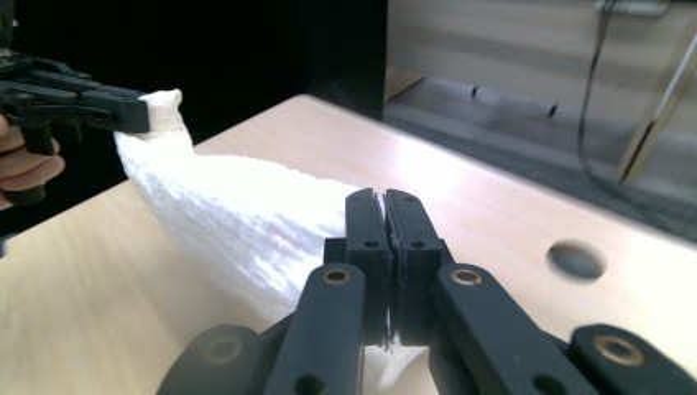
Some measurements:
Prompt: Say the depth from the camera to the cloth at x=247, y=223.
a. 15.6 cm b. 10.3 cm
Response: a. 15.6 cm

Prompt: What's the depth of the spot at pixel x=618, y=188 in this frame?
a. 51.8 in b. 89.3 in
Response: a. 51.8 in

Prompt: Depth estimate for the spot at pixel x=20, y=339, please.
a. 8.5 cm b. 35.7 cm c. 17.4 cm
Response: b. 35.7 cm

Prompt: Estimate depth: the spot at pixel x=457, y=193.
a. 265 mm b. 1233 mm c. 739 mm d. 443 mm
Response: d. 443 mm

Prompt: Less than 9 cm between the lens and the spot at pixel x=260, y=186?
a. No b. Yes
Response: a. No

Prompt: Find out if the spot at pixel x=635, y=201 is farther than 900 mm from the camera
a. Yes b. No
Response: a. Yes

